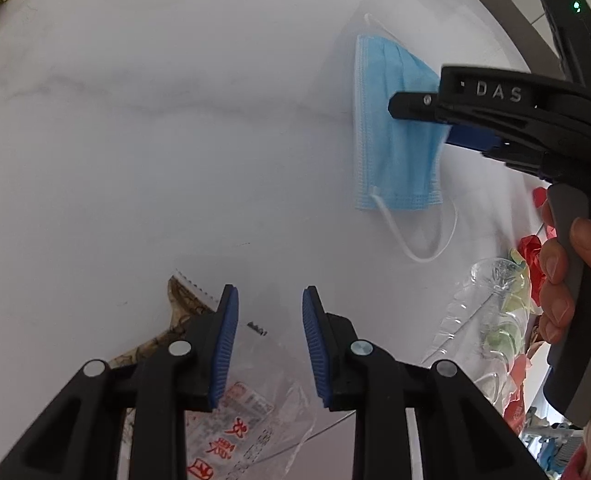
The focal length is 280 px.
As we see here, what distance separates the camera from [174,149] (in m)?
0.146

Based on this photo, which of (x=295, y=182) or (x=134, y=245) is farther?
(x=295, y=182)

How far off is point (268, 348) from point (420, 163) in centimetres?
15.1

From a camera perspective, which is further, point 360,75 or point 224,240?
point 360,75

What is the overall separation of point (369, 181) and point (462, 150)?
0.129m

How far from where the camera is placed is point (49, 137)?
120mm

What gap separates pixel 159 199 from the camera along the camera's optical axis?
0.461ft

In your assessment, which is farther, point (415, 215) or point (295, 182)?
point (415, 215)

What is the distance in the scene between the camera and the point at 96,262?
0.411ft

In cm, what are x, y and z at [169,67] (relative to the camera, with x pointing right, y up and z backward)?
(-8.2, 11.6, -15.0)

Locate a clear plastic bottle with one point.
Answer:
(486, 311)

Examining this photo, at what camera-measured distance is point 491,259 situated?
0.217 metres

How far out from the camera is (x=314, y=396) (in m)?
0.154

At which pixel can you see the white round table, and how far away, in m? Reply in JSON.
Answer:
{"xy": [135, 159], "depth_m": 0.138}

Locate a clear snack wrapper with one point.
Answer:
(246,431)

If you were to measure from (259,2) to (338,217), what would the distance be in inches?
7.93

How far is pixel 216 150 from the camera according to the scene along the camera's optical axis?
15.4cm

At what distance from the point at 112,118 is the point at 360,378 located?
18.4 cm

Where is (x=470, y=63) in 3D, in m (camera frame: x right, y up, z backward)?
(0.245, 0.232, -0.271)

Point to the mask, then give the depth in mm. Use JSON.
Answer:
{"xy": [393, 137], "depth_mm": 168}

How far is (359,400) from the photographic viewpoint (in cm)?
6.6
